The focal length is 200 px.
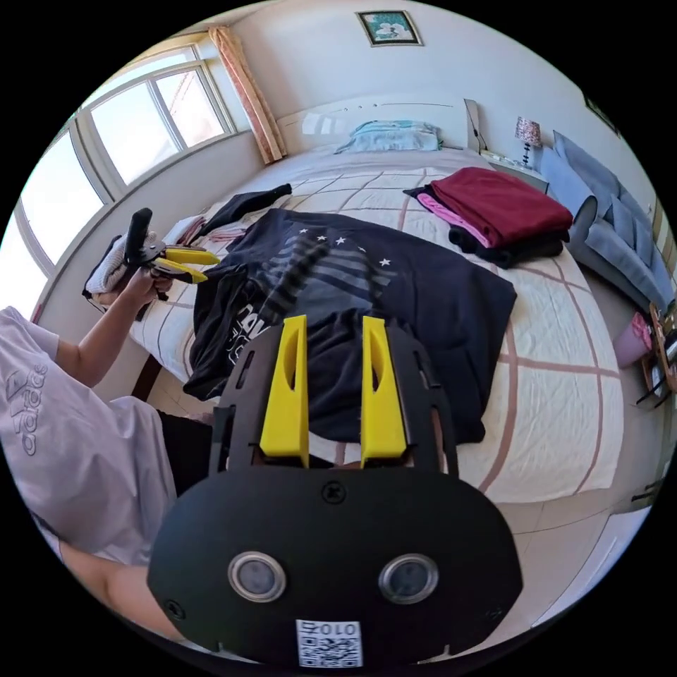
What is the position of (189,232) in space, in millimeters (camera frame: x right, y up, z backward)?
(-637, 481, -626)

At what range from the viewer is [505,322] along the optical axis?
0.21 metres

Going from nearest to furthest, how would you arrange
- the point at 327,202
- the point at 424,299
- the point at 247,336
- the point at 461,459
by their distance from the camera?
the point at 461,459, the point at 424,299, the point at 247,336, the point at 327,202

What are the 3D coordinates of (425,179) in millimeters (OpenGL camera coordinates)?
(329, 612, -539)

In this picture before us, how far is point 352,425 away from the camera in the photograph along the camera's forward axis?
0.703 feet

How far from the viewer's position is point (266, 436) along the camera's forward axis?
0.06m

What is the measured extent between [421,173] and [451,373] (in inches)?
33.39

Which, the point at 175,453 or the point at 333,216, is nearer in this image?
the point at 175,453

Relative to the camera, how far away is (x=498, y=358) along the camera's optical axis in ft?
0.64

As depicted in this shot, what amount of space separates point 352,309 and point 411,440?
9.09 inches

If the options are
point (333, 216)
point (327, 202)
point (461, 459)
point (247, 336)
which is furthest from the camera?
point (327, 202)

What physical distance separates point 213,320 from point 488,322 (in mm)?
455

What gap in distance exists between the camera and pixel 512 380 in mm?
177

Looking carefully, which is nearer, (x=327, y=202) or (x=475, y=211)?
(x=475, y=211)

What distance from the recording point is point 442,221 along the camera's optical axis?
0.37 m

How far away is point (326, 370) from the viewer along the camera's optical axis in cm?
24.4

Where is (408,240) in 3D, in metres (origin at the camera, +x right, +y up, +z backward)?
(0.137, 0.197, -0.334)

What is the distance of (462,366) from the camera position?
7.55 inches

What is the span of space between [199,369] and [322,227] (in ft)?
1.34

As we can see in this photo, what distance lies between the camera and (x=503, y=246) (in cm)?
24.5

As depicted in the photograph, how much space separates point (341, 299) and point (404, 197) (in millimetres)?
457

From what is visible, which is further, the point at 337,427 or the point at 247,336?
the point at 247,336

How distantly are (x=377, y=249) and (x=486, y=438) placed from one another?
343 mm
